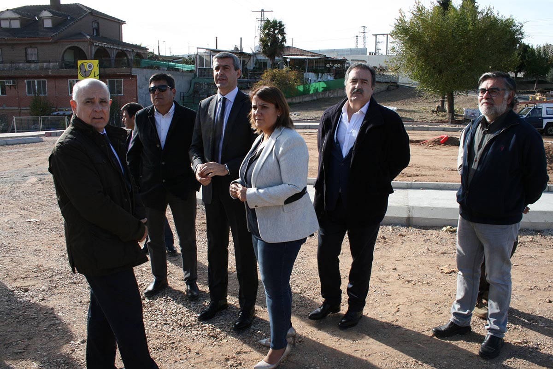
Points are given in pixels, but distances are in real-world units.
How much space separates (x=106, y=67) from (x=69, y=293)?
37320 mm

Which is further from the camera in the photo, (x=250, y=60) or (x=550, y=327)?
(x=250, y=60)

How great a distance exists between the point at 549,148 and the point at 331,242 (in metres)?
13.7

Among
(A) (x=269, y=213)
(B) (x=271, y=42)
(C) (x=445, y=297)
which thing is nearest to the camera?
(A) (x=269, y=213)

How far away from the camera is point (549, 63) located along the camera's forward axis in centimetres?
4944

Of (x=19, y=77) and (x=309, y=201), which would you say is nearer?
(x=309, y=201)

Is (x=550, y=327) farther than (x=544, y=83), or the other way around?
(x=544, y=83)

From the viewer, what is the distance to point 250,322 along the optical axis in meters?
3.64

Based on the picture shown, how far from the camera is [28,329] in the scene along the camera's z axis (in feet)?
11.9

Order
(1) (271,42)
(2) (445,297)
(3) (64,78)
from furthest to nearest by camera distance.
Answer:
(1) (271,42) → (3) (64,78) → (2) (445,297)

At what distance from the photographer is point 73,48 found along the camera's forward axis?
41938 millimetres

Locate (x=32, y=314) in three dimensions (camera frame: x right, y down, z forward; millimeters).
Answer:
(-2223, 1186, 3875)

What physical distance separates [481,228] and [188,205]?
8.74 feet

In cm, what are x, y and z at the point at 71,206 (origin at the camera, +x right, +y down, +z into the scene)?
(-119, 13, 245)

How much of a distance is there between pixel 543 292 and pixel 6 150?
59.5 feet

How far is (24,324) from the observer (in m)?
3.71

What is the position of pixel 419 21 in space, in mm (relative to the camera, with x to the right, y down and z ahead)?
(9776, -11114, 29000)

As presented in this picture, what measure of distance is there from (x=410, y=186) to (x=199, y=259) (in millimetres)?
4954

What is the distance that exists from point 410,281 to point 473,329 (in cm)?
98

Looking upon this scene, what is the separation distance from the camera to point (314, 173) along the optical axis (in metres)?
10.7

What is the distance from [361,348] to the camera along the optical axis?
332 centimetres

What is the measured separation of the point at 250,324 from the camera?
3637 millimetres

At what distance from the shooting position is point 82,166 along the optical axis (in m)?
2.37
